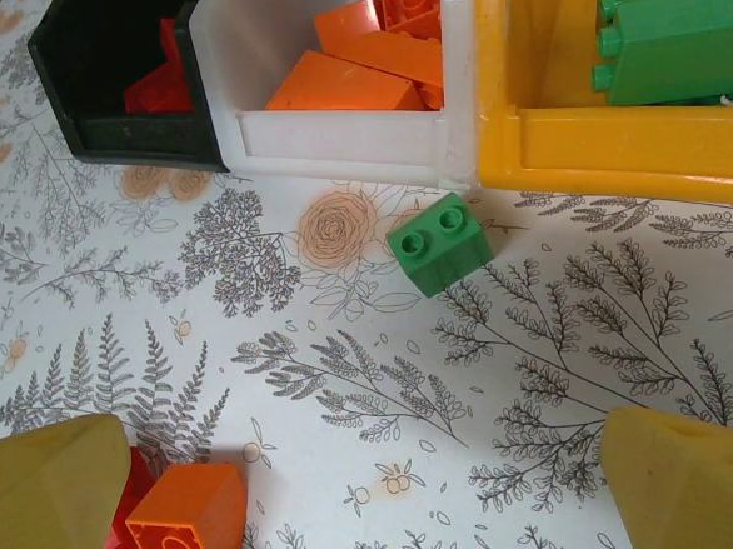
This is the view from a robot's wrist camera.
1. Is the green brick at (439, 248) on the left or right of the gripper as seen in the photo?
In this image, the green brick at (439, 248) sits on the gripper's right.
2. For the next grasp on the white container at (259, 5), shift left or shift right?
Relative to my fingers, the white container at (259, 5) is on my left.
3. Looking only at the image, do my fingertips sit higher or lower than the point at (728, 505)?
In the image, the fingertips appear higher than the point at (728, 505).
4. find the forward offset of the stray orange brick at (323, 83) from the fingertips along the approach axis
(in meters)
The axial distance from the jaws to the stray orange brick at (323, 83) is 0.162 meters.
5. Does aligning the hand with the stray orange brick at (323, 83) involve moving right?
Nope
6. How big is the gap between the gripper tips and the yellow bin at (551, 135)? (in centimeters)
From the end effector fingertips to the yellow bin at (551, 135) it is 11.6 centimeters.
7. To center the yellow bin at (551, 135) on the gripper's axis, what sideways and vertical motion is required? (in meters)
The sideways and vertical offset from the gripper's axis to the yellow bin at (551, 135) is 0.062 meters right and 0.038 meters up.
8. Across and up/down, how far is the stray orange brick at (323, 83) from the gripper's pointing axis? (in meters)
The in-plane displacement from the gripper axis to the stray orange brick at (323, 83) amounts to 0.016 meters left and 0.046 meters up.
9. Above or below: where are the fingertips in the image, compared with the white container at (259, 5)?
The fingertips appear below the white container at (259, 5) in the image.
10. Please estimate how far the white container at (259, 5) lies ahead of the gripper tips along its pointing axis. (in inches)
The forward offset of the white container at (259, 5) from the gripper's fingertips along the approach axis is 7.1 inches.
